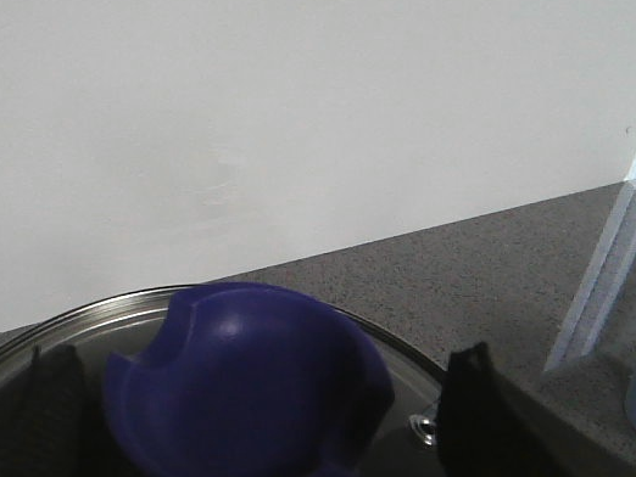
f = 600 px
depth at the blue domed knob (millimeters):
134
lateral gap to the blue domed knob (millimeters):
left by 2
